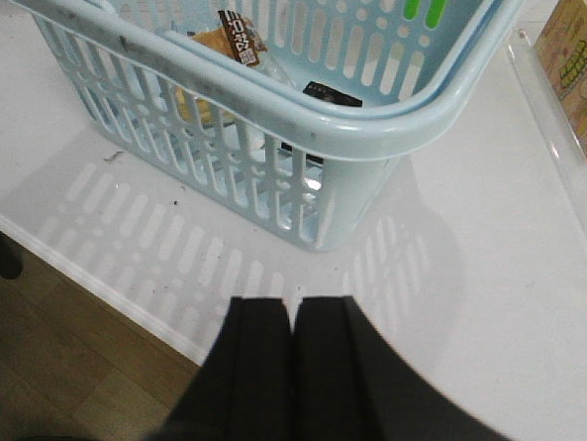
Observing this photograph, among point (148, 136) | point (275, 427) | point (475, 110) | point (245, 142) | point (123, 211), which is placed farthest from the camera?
point (475, 110)

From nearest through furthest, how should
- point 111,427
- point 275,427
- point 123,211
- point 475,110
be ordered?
1. point 275,427
2. point 123,211
3. point 475,110
4. point 111,427

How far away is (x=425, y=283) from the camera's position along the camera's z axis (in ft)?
1.251

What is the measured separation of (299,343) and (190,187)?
1.091 ft

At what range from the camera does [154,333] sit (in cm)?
34.9

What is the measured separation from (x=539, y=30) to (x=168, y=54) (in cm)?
45.9

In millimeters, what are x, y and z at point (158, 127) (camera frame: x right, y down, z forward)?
(-97, -67, 349)

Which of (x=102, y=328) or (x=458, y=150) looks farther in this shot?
(x=102, y=328)

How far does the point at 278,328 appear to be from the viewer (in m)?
0.100

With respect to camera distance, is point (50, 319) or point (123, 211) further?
point (50, 319)

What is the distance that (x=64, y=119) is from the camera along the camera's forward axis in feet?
1.462

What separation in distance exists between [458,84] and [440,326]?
198 mm

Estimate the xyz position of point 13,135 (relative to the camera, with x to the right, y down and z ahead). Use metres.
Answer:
(-0.251, -0.076, 0.433)

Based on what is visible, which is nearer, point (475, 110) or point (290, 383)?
point (290, 383)

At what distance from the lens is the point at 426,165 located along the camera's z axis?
441mm

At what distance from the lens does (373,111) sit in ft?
0.708

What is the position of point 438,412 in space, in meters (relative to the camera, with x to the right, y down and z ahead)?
(0.021, 0.028, 0.074)

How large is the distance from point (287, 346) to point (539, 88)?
1.633 feet

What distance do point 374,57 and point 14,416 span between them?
1.071 m

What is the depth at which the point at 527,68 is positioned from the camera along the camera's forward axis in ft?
1.681

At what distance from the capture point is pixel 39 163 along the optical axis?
1.375 ft

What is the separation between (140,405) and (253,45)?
3.008 feet

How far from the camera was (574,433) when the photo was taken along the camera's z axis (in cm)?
33.2
